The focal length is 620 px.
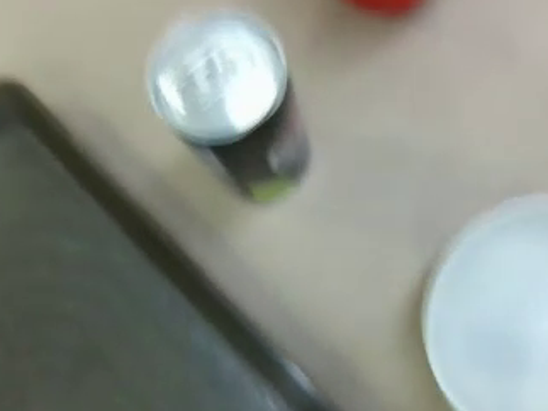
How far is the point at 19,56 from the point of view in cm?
35.5

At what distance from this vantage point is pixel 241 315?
0.290 meters

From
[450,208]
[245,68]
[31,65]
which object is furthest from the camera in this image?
[31,65]

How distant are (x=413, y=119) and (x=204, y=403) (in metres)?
0.185

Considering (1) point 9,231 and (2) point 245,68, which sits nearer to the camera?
(2) point 245,68

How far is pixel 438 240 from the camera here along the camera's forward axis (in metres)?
0.309

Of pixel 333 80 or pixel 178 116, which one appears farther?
pixel 333 80

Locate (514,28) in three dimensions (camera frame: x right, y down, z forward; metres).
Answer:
(0.137, -0.104, 0.325)

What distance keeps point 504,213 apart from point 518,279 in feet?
0.115

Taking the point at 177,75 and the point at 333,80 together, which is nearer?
the point at 177,75

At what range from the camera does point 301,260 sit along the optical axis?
31.5 centimetres

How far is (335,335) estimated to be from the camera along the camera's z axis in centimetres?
30.7

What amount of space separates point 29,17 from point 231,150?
216 mm

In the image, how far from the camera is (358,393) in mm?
301

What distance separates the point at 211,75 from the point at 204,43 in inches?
0.51

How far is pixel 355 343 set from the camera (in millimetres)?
305

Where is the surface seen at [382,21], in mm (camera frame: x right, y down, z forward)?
(61, -104, 333)

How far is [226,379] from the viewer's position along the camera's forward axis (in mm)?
305

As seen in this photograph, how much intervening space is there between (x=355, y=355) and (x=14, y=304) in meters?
0.191

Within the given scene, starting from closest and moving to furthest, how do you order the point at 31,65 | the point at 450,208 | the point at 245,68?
the point at 245,68, the point at 450,208, the point at 31,65

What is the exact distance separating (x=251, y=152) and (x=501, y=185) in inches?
5.85

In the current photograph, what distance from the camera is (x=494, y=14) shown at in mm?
327

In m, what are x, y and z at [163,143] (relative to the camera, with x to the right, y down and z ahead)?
(-0.060, -0.035, 0.334)
